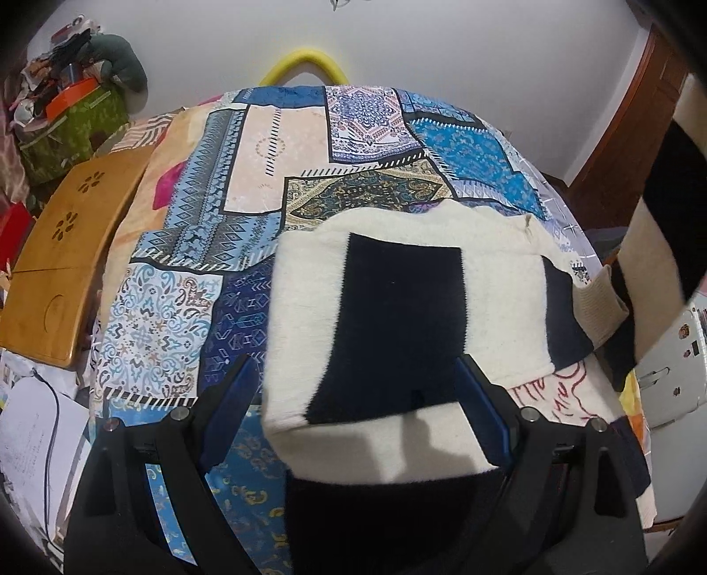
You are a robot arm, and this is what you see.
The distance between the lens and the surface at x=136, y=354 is 18.7 centimetres.
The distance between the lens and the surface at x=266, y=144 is 42.7 centimetres.
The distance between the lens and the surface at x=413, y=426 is 15.2 centimetres.
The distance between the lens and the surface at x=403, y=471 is 12.8 centimetres.
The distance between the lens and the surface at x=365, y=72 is 104.2 centimetres.
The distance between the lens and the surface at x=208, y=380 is 18.8 centimetres.
